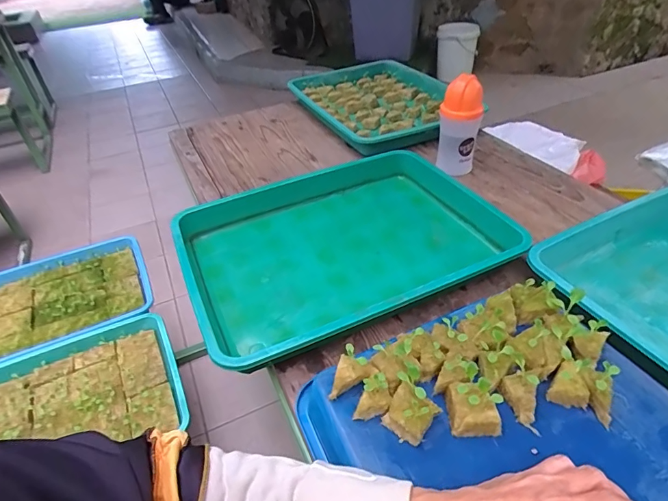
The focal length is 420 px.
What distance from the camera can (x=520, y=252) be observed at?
0.510 m

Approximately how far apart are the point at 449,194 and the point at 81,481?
58.1 cm

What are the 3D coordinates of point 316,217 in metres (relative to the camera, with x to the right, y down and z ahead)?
(-0.028, -0.053, 0.668)

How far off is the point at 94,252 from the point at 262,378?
623 millimetres

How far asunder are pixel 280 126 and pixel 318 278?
527mm

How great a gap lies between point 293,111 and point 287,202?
41.5 centimetres

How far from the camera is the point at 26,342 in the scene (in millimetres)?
865

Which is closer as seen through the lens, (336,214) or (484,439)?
(484,439)

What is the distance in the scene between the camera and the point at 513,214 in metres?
0.644

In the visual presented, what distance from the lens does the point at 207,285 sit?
1.830 feet

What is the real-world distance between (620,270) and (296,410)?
0.438m

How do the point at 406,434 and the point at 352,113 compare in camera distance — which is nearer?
the point at 406,434

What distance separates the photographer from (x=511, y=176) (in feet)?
2.385

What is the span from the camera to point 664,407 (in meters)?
0.351

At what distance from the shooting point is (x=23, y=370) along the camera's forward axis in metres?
0.798

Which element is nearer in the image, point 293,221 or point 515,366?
point 515,366

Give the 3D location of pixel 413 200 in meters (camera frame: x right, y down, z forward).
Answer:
(0.128, -0.081, 0.681)

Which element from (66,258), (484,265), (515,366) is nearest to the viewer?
(515,366)

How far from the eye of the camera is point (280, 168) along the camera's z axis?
0.819 metres

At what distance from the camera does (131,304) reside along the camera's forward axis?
37.32 inches

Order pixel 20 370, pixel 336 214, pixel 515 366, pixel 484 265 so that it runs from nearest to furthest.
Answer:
pixel 515 366
pixel 484 265
pixel 336 214
pixel 20 370

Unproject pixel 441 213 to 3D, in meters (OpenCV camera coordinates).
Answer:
(0.167, -0.057, 0.649)

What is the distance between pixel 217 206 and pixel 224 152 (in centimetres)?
27.6
